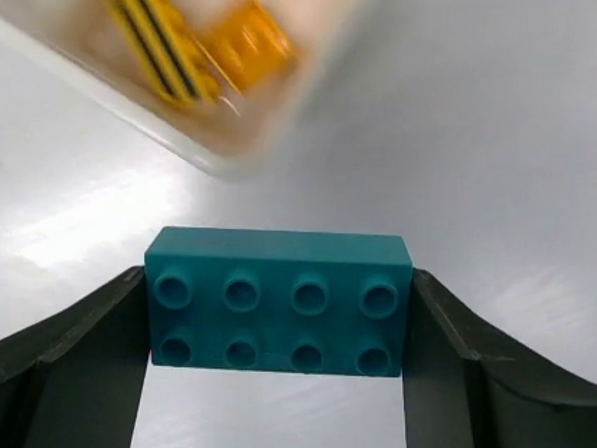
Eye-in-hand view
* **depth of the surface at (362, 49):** 27.0 cm
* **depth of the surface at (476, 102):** 27.7 cm
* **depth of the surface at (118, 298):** 12.0 cm
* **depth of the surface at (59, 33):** 25.6 cm
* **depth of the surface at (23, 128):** 26.2 cm
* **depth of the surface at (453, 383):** 8.6 cm
